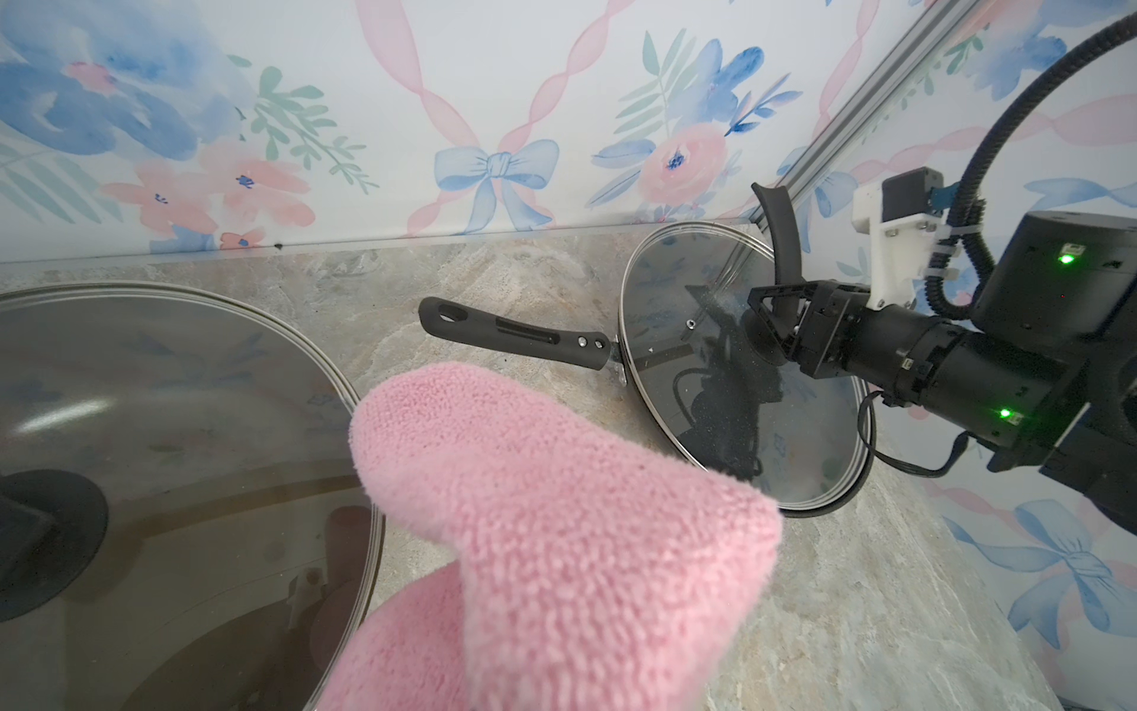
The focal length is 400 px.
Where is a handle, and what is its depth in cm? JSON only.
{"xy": [452, 322], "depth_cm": 29.4}
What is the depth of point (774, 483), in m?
0.362
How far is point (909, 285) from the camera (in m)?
0.297
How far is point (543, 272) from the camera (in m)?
0.500
